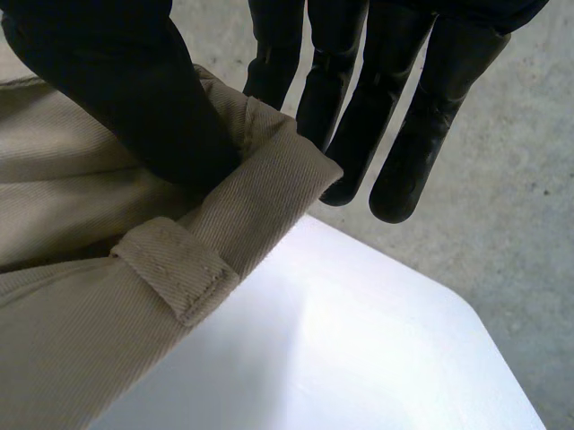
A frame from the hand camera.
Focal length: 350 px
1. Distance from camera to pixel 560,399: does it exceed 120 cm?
Nope
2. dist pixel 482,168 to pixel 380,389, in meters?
roughly 0.388 m
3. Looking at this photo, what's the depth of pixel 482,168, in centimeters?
Maybe 53.3 cm.
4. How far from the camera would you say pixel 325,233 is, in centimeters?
Close to 56.0 cm.
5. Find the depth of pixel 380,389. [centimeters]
About 29.6 cm.
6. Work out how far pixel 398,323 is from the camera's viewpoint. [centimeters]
About 41.0 cm.
